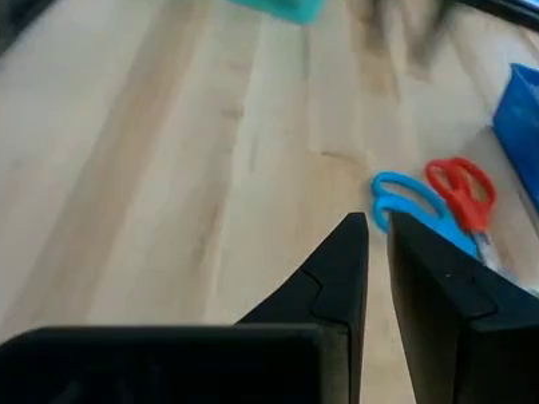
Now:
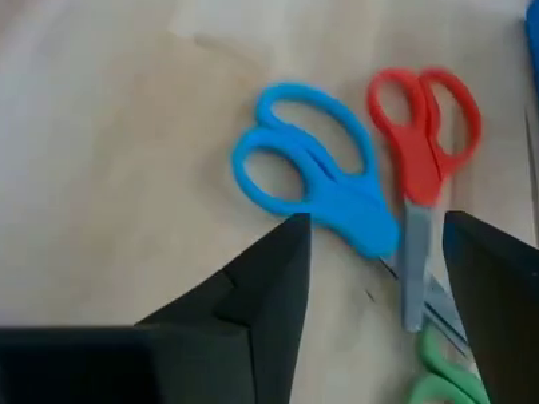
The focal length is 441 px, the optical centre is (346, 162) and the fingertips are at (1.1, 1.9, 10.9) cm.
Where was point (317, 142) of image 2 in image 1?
[413, 203]
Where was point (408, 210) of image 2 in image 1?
[474, 235]
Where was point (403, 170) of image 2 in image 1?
[463, 214]
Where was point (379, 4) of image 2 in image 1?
[408, 124]
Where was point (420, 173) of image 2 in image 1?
[472, 215]
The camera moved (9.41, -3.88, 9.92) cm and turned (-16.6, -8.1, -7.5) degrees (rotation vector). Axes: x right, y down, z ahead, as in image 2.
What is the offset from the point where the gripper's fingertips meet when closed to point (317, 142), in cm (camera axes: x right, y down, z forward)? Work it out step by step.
Match in image 1: (413, 203)
Lens distortion: small
Corrected for the turn = (413, 203) rotated by (16.6, 8.1, 7.5) degrees = (483, 87)
Shift in x = 483 - 317 = 166 px
Pixels from centre = 483 - 346 = 137 px
Depth = (focal length · move right - pixels from centre · move ahead) / shift = (441 · 9.41 - 137 · 9.92) / 166 = (4149.81 - 1359.04) / 166 = 2790.77 / 166 = 16.8 cm
Right of the camera = (x - centre x) · depth / focal length = (317 - 346) · 16.8 / 441 = -1.1 cm
Down from the camera = (y - centre y) · depth / focal length = (142 - 162) · 16.8 / 441 = -0.8 cm
From the fingertips = (right, down, depth) - fingertips = (-1.1, -0.8, 16.8) - (1.1, 1.9, 10.9) = (-2.2, -2.7, 5.9) cm
Would closing now pinch that exact spot? no
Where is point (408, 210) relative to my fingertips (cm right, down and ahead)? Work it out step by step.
Match in image 1: (474, 235)
Lens distortion: small
Corrected for the turn = (474, 235) rotated by (16.6, 8.1, 7.5) degrees = (540, 128)
Shift in x = 540 - 408 = 132 px
Pixels from centre = 540 - 346 = 194 px
Depth = (focal length · move right - pixels from centre · move ahead) / shift = (441 · 9.41 - 194 · 9.92) / 132 = (4149.81 - 1924.48) / 132 = 2225.33 / 132 = 16.9 cm
Right of the camera = (x - centre x) · depth / focal length = (408 - 346) · 16.9 / 441 = 2.4 cm
Down from the camera = (y - centre y) · depth / focal length = (210 - 162) · 16.9 / 441 = 1.8 cm
From the fingertips = (right, down, depth) - fingertips = (2.4, 1.8, 16.9) - (1.1, 1.9, 10.9) = (1.3, -0.1, 6.0) cm
Would closing now pinch that exact spot? no
